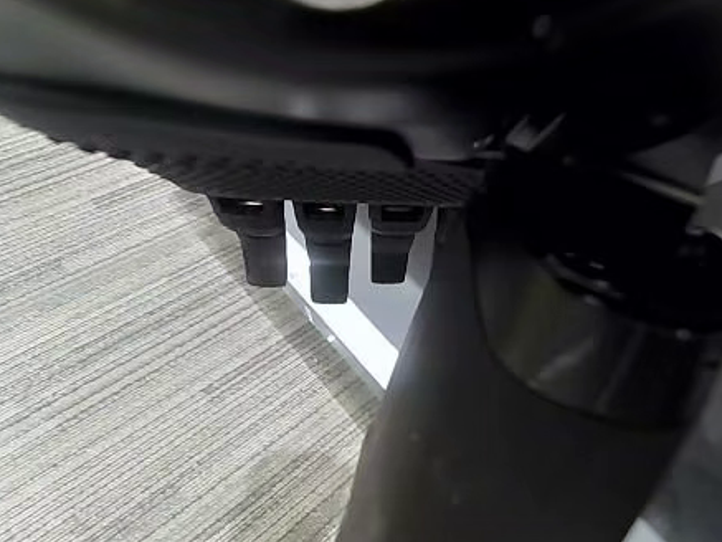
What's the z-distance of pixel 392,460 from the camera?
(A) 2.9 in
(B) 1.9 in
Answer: A
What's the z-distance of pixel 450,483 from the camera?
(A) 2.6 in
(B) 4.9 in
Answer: A
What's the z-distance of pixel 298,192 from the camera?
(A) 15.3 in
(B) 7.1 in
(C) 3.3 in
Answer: C
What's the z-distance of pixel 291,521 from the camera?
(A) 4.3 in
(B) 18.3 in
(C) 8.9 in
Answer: B
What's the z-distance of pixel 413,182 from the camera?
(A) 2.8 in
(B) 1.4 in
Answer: A
